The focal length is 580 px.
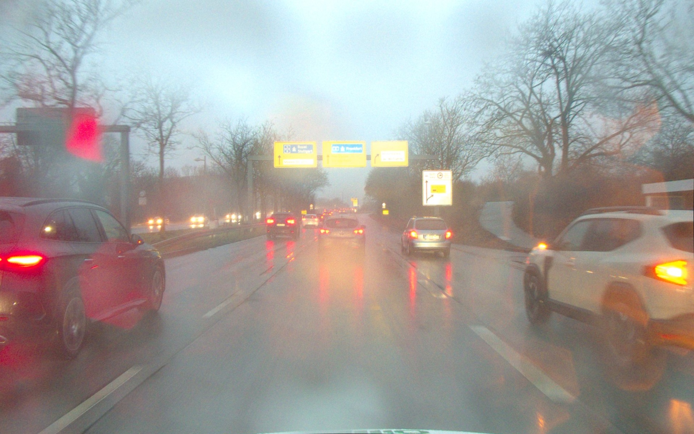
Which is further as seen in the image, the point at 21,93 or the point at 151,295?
the point at 21,93

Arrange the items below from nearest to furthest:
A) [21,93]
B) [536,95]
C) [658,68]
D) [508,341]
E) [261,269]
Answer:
[508,341] → [658,68] → [21,93] → [536,95] → [261,269]

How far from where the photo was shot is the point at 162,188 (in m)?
33.3

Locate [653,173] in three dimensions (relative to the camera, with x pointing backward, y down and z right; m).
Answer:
(-25.56, -1.66, 13.19)

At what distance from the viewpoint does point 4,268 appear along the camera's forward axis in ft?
15.9

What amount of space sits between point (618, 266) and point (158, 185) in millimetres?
30281

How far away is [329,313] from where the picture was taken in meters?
47.2

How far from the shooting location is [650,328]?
17.6 ft

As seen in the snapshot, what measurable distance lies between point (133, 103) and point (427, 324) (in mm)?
30236

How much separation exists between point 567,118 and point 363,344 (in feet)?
77.9

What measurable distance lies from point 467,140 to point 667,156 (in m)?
22.1

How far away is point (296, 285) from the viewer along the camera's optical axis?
47287 millimetres

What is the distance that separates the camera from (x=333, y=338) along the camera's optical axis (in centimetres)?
4679

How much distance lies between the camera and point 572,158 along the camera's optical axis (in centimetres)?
3295

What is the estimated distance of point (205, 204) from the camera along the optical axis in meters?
46.3

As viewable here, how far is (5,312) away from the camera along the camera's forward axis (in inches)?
195

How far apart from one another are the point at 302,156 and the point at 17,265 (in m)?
42.7

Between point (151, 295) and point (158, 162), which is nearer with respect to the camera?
point (151, 295)

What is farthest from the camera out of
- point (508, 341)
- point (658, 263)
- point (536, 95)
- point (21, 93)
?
point (536, 95)

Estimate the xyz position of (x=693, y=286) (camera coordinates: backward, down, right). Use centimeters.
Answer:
(-511, 61, 298)

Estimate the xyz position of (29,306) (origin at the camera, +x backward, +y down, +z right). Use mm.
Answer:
(-4941, 748, -2734)

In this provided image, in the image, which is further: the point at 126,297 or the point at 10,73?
the point at 10,73

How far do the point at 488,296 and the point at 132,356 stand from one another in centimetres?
4259
